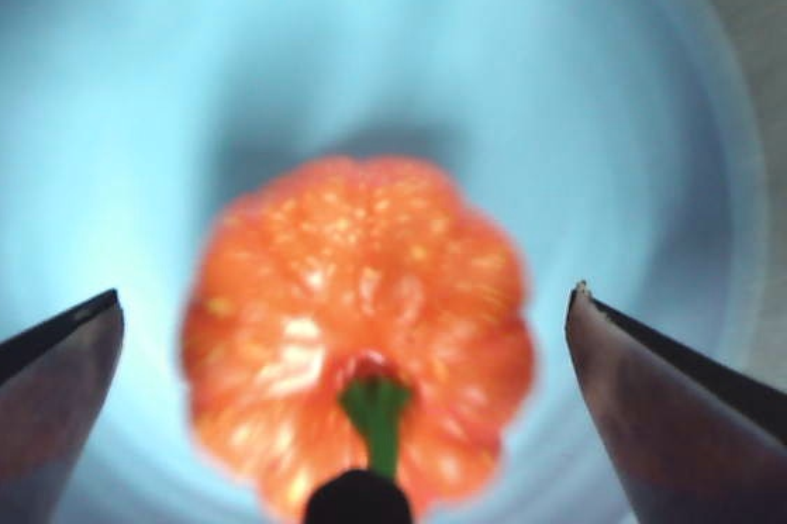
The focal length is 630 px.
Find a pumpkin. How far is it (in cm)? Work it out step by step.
Pixel: (358, 328)
Edge pixels: (181, 343), (529, 331)
Apparent size = √((529 − 181)² + (343 − 331)²) = 348 px
Actual size ≈ 7.3 cm
Distance = focal length × actual size ÷ apparent size = 630 × 7.3 ÷ 348 = 13.2 cm
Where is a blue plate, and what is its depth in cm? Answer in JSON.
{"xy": [309, 31], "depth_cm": 18.0}
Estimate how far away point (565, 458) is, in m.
0.180
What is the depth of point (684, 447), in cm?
9.6
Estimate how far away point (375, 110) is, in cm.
18.1
